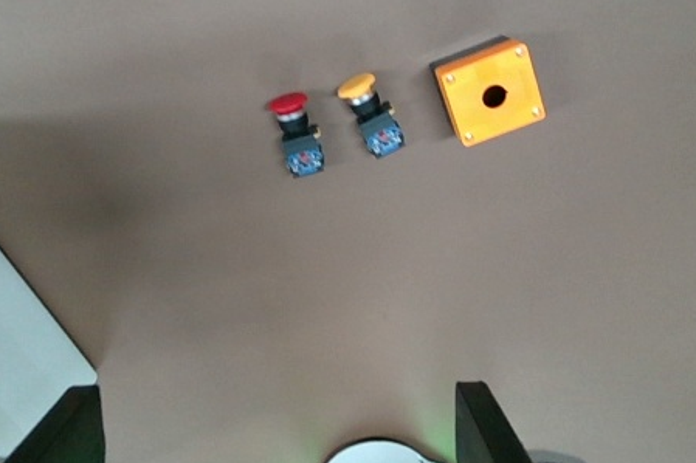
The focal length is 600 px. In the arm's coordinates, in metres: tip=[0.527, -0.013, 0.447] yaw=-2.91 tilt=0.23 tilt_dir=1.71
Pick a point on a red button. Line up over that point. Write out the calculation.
Red button: at (285, 104)
Going straight down, the gripper lands at: (311, 81)
Gap right in the picture ~ -0.024 m
Gap up in the picture ~ -0.017 m
Picture right, in the arm's axes = (cos(yaw), sin(yaw)) = (cos(-2.91), sin(-2.91)) = (-0.973, -0.230)
Picture up, in the arm's axes = (-sin(yaw), cos(yaw)) = (0.230, -0.973)
Move = gap right * picture right + gap up * picture up = -0.024 * (-0.973, -0.230) + (-0.017) * (0.230, -0.973) = (0.019, 0.022) m
Goal = tip + move = (0.527, -0.013) + (0.019, 0.022) = (0.546, 0.009) m
Distance to move = sqrt(0.019**2 + 0.022**2) = 0.029 m
Lined up before the move (within 0.02 m)? 0.029 >= 0.02, so no
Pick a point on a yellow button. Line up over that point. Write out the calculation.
Yellow button: at (357, 87)
Going straight down, the gripper lands at: (311, 81)
Gap right in the picture ~ 0.043 m
Gap up in the picture ~ 0.000 m
Picture right, in the arm's axes = (cos(yaw), sin(yaw)) = (cos(-2.91), sin(-2.91)) = (-0.973, -0.230)
Picture up, in the arm's axes = (-sin(yaw), cos(yaw)) = (0.230, -0.973)
Move = gap right * picture right + gap up * picture up = 0.043 * (-0.973, -0.230) + 0.000 * (0.230, -0.973) = (-0.042, -0.010) m
Goal = tip + move = (0.527, -0.013) + (-0.042, -0.010) = (0.485, -0.023) m
Distance to move = sqrt((-0.042)**2 + (-0.010)**2) = 0.043 m
Lined up before the move (within 0.02 m)? 0.043 >= 0.02, so no
